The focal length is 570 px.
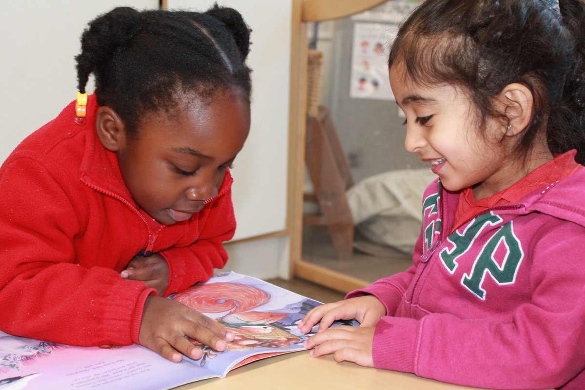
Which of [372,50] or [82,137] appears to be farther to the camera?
[372,50]

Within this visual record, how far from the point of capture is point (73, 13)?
4.54 feet

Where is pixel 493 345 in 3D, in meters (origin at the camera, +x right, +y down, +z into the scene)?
(0.19, 0.14, 0.55)

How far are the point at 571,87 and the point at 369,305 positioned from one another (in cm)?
36

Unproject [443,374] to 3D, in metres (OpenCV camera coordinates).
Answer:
(0.14, 0.17, 0.54)

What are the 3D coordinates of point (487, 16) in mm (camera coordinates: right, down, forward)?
(208, -190, 610)

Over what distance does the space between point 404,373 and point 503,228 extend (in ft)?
0.65

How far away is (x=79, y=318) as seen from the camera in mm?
616

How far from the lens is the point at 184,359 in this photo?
1.89ft

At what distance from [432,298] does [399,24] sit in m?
0.35

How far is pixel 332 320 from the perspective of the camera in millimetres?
676

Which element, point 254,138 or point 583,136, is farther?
point 254,138

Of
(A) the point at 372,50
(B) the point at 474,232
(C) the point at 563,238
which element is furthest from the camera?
(A) the point at 372,50

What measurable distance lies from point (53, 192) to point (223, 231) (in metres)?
0.32

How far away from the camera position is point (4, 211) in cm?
64

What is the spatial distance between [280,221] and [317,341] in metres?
1.41

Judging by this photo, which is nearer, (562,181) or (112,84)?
(562,181)

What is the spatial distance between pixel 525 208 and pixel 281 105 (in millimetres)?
1383

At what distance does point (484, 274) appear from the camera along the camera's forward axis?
2.09 ft

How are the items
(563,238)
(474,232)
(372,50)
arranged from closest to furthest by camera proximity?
(563,238)
(474,232)
(372,50)

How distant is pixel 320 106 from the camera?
2004 mm

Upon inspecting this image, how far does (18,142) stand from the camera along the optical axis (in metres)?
1.36

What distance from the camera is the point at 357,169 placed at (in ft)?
6.31
